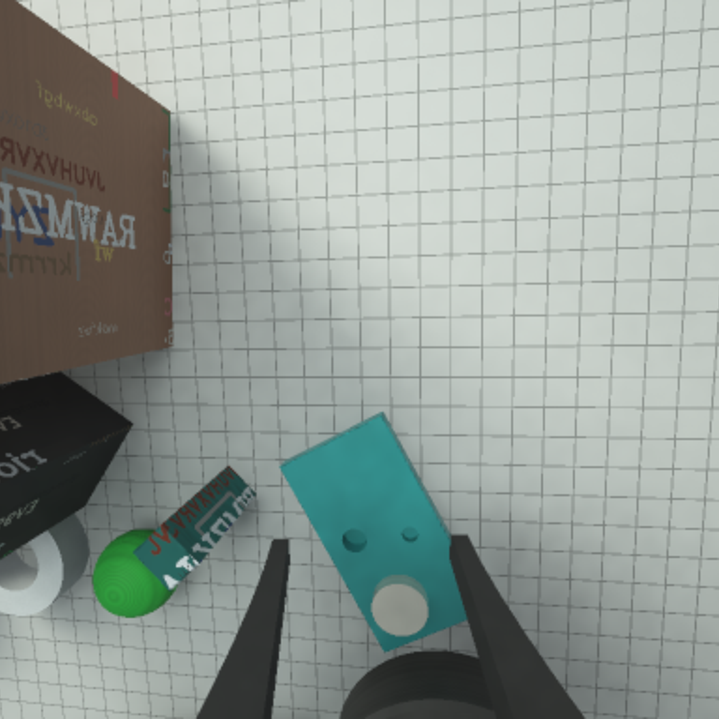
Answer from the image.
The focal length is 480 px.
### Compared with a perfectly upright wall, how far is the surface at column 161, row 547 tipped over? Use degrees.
89

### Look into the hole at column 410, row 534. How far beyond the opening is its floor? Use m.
0.004

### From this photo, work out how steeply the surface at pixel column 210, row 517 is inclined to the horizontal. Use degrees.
90

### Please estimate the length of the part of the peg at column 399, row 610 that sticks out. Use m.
0.008

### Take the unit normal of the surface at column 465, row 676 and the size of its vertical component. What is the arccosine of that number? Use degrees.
87

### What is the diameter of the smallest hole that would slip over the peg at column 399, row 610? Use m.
0.026

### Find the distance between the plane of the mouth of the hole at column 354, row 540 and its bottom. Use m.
0.008

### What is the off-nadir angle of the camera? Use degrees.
11

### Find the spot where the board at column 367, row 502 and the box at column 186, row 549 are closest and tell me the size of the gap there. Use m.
0.021

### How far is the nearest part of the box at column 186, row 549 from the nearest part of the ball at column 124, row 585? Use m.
0.026

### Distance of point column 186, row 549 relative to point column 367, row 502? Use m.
0.083

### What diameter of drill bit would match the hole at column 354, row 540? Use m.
0.012

